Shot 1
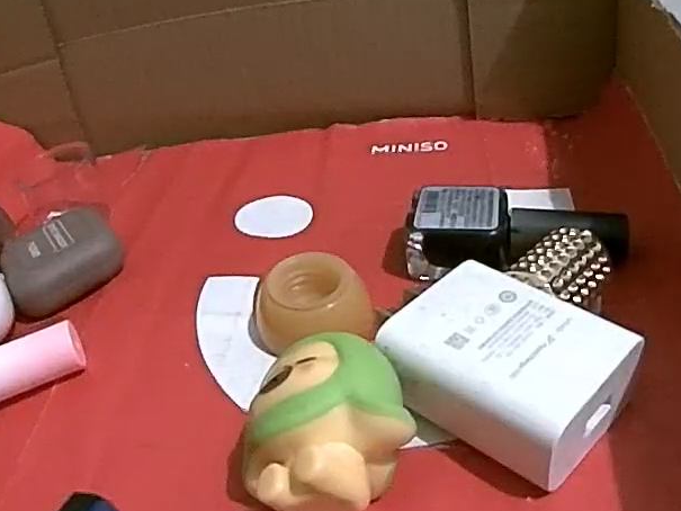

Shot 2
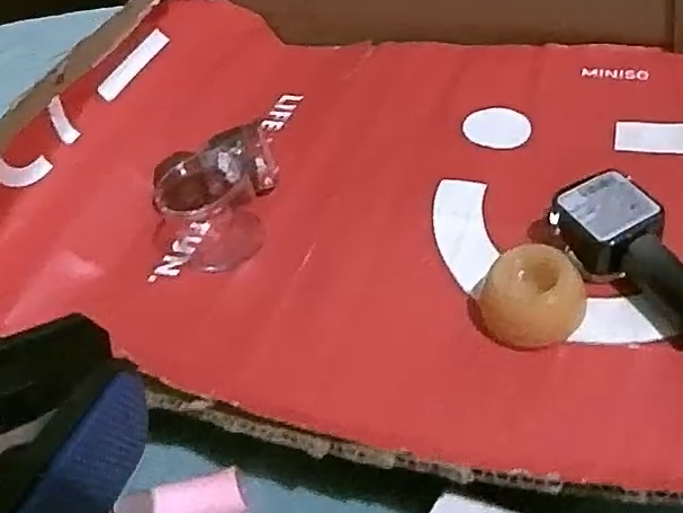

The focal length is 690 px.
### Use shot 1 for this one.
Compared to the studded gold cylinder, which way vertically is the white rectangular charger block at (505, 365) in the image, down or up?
down

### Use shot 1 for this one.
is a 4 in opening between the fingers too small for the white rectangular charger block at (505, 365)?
No

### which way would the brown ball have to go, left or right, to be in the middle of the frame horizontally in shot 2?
left

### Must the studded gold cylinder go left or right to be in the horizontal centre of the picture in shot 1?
left

